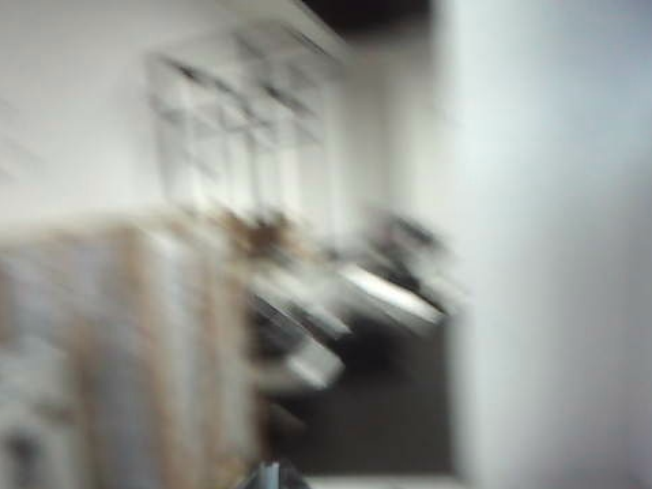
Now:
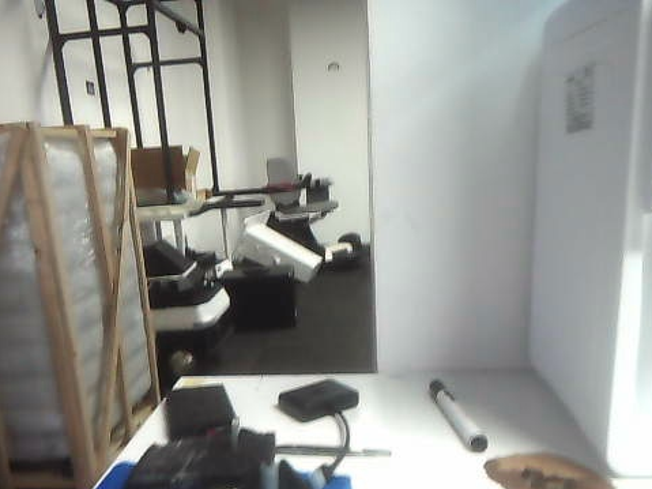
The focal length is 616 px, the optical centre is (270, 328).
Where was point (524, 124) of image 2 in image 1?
[629, 233]
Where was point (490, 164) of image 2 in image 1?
[592, 276]
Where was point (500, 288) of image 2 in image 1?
[613, 410]
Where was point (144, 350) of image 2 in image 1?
[246, 414]
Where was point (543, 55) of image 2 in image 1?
[646, 158]
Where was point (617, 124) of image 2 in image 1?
out of view
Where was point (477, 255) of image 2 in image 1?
[583, 374]
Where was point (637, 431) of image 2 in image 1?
out of view
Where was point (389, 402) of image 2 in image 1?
out of view
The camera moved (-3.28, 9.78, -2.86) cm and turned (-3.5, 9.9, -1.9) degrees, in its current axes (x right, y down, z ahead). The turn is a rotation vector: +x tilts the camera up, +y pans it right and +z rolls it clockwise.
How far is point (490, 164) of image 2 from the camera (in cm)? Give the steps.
In image 1: (592, 276)
Lens distortion: small
With the camera's turn undone = (592, 276) rotated by (3.5, -9.9, 1.9) degrees = (470, 251)
Parallax in y = 251 − 164 = 87 px
Pixels from centre = 251 − 328 = -77 px
Depth = (focal length × move down − pixels from centre × move ahead) / parallax = (616 × 9.78 − (-77) × (-2.86)) / 87 = (6024.48 − 220.22) / 87 = 5804.26 / 87 = 66.7 cm
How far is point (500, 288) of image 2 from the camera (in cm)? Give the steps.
In image 1: (613, 410)
Lens distortion: small
With the camera's turn undone = (613, 410) rotated by (3.5, -9.9, 1.9) degrees = (481, 376)
Parallax in y = 376 − 288 = 88 px
Pixels from centre = 376 − 328 = 48 px
Depth = (focal length × move down − pixels from centre × move ahead) / parallax = (616 × 9.78 − 48 × (-2.86)) / 88 = (6024.48 − (-137.28)) / 88 = 6161.76 / 88 = 70.0 cm
